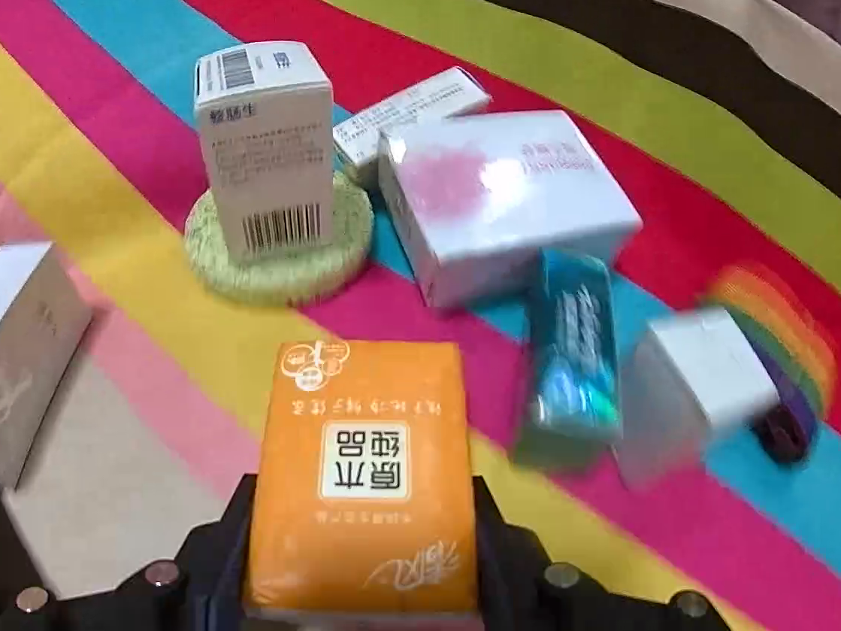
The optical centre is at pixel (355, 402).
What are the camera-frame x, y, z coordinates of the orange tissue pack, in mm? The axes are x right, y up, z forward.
(0, -29, 97)
